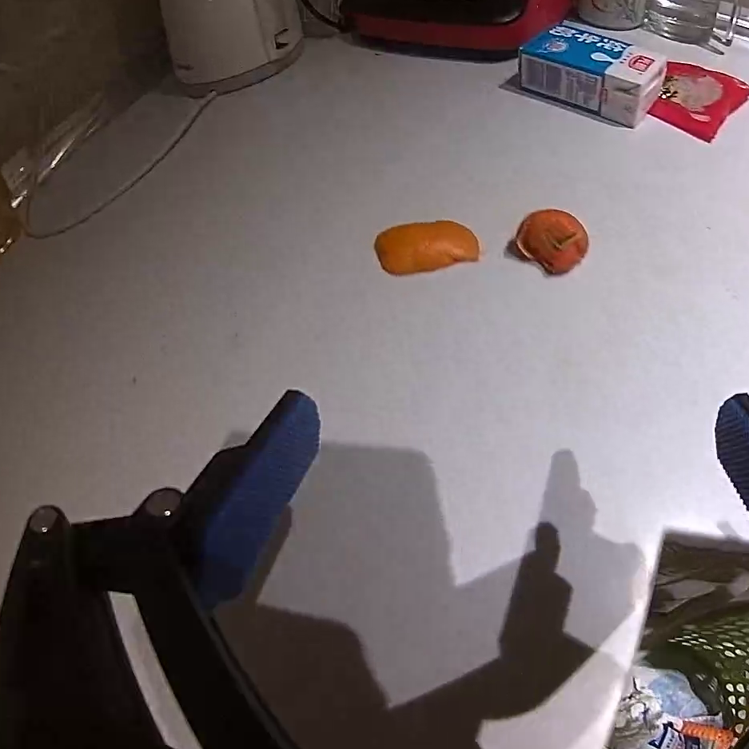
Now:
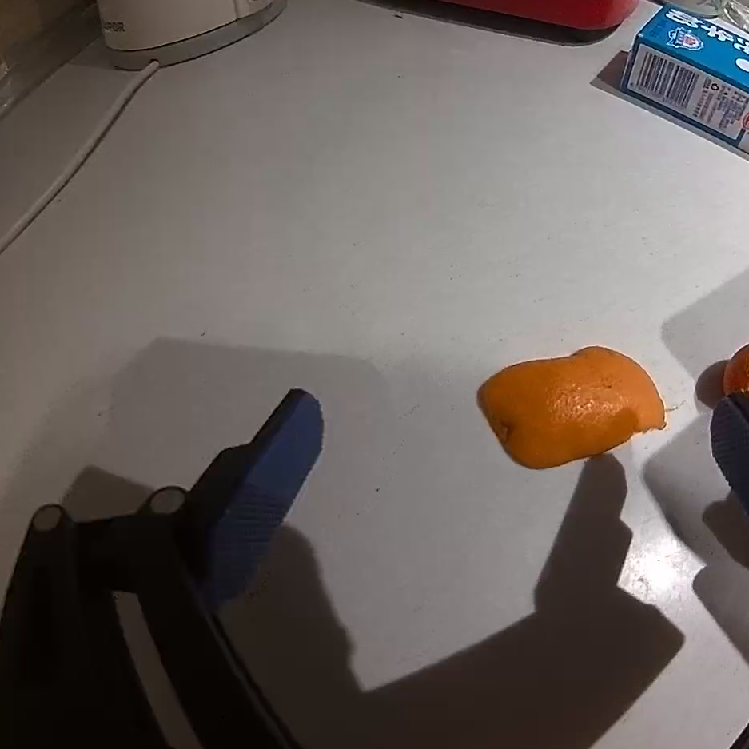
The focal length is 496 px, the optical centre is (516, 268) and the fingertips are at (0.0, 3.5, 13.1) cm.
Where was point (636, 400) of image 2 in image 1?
[461, 245]
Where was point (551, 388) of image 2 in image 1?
[413, 238]
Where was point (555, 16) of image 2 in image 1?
[475, 43]
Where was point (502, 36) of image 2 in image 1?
[442, 61]
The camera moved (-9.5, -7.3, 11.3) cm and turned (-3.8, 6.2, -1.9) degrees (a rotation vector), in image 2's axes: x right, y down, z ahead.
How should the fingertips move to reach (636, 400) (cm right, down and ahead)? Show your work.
Same point in image 1: (461, 245)
Lens distortion: small
Corrected for the turn = (461, 245) rotated by (3.8, -6.2, 1.9) degrees = (407, 208)
Parallax in x = 407 - 636 = -229 px
Pixels from centre = 407 - 516 = -109 px
Depth = (focal length · move right - pixels from centre · move ahead) / parallax = (496 · (-9.5) - (-109) · 11.3) / (-229) = (-4712 - (-1231.7)) / (-229) = -3480.3 / (-229) = 15.2 cm
Right of the camera ≈ 3.9 cm
Down from the camera ≈ 4.3 cm
Offset = (right, down, depth) - fingertips = (3.9, 4.3, 15.2) - (0.0, 3.5, 13.1) = (3.9, 0.8, 2.1) cm
Would the fingertips close on that exact spot? no
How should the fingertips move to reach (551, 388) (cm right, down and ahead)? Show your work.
Same point in image 1: (413, 238)
Lens distortion: small
Corrected for the turn = (413, 238) rotated by (3.8, -6.2, 1.9) degrees = (356, 199)
Parallax in x = 356 - 551 = -195 px
Pixels from centre = 356 - 516 = -160 px
Depth = (focal length · move right - pixels from centre · move ahead) / parallax = (496 · (-9.5) - (-160) · 11.3) / (-195) = (-4712 - (-1808)) / (-195) = -2904 / (-195) = 14.9 cm
Right of the camera = (x - centre x) · depth / focal length = (551 - 516) · 14.9 / 496 = 1.1 cm
Down from the camera = (y - centre y) · depth / focal length = (388 - 268) · 14.9 / 496 = 3.6 cm
Offset = (right, down, depth) - fingertips = (1.1, 3.6, 14.9) - (0.0, 3.5, 13.1) = (1.1, 0.1, 1.8) cm
Would the fingertips close on that exact spot? no
